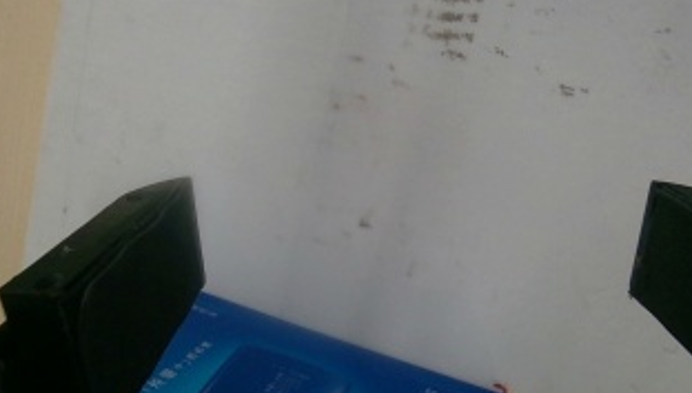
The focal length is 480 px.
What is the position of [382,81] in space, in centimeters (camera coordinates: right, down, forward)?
(2.3, -7.0, 29.1)

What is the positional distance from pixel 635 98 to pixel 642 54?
2.5 centimetres

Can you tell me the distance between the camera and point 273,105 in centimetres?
30.9

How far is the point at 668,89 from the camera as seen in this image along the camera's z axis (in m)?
0.256

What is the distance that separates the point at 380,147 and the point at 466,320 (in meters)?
0.120

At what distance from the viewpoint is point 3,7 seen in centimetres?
36.7

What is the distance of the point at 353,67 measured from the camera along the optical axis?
29.4 cm

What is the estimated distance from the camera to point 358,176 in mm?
303

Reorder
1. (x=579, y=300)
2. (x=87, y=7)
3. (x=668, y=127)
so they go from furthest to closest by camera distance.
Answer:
(x=87, y=7), (x=579, y=300), (x=668, y=127)

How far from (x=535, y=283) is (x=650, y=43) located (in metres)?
0.151

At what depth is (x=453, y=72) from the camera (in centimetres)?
28.1

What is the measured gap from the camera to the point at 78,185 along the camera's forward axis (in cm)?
35.1

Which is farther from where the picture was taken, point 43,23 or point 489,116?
point 43,23

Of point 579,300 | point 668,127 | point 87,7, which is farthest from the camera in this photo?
point 87,7

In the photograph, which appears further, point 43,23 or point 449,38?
point 43,23

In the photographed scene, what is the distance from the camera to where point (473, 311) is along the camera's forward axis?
29.7 cm

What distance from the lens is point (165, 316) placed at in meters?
0.083

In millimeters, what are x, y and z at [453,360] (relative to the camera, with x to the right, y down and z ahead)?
(68, 104, 304)

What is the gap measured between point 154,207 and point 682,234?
0.087 meters

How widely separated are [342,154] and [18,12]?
10.73 inches

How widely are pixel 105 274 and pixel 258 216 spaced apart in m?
0.257

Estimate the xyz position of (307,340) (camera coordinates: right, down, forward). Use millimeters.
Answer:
(-24, 91, 308)
